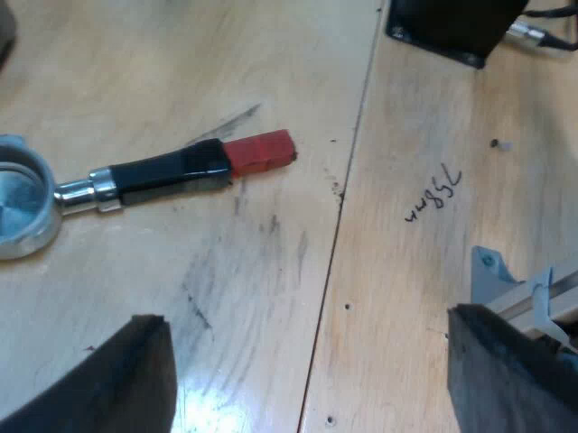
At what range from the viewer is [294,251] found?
359mm

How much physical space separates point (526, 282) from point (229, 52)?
27.1 cm

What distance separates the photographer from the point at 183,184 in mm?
342

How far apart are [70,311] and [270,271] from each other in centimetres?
11.8

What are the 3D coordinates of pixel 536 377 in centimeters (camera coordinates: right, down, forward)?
(3.7, 2.3, 8.5)

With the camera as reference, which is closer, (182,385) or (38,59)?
(182,385)

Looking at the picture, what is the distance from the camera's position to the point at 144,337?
10.3cm

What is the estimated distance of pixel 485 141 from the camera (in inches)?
17.51

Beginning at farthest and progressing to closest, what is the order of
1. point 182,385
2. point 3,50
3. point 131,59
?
point 131,59 > point 3,50 > point 182,385

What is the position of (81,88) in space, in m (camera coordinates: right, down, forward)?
(-0.146, -0.097, 0.377)

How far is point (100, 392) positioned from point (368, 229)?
1.006 feet

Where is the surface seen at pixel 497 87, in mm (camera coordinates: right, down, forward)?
(174, -124, 477)

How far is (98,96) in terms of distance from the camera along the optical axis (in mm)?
377

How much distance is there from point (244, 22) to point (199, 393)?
0.29m

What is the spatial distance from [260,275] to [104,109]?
0.16 metres

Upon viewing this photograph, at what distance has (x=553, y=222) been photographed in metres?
0.42

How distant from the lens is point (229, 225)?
356 millimetres

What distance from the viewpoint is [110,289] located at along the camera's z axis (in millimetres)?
319

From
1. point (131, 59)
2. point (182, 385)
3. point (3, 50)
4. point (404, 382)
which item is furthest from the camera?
point (131, 59)

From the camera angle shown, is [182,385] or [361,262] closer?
[182,385]

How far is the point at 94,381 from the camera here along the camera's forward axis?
0.09m

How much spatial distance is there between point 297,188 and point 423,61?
0.591 feet

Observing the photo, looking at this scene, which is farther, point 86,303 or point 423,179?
point 423,179
